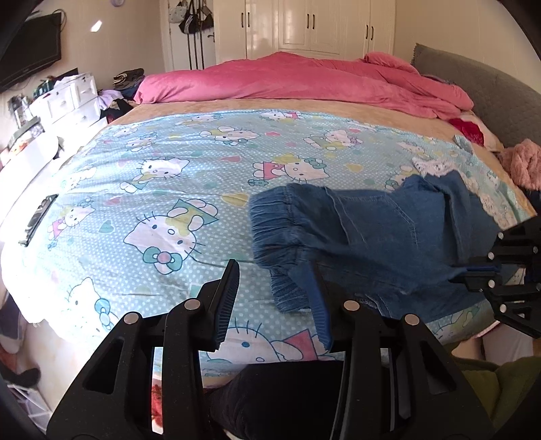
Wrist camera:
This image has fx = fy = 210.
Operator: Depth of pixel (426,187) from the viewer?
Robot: 27.0 cm
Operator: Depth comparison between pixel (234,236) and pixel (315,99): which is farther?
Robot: pixel (315,99)
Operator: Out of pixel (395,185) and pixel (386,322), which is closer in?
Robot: pixel (386,322)
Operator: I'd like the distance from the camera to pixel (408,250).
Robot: 17.9 cm
